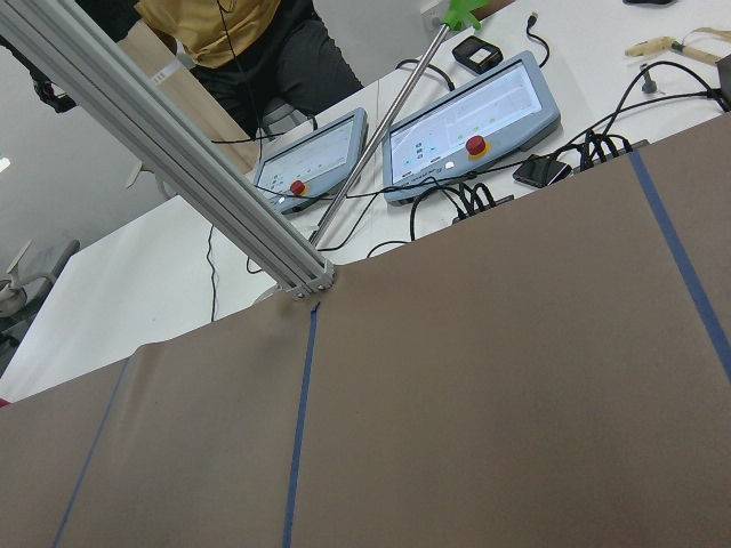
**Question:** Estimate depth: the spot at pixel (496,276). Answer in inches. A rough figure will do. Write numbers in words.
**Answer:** twenty-one inches

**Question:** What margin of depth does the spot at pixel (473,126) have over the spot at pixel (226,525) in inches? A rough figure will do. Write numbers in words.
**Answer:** twelve inches

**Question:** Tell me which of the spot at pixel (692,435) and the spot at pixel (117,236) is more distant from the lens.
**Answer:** the spot at pixel (117,236)

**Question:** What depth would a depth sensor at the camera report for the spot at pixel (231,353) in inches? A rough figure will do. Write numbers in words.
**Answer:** twenty-nine inches

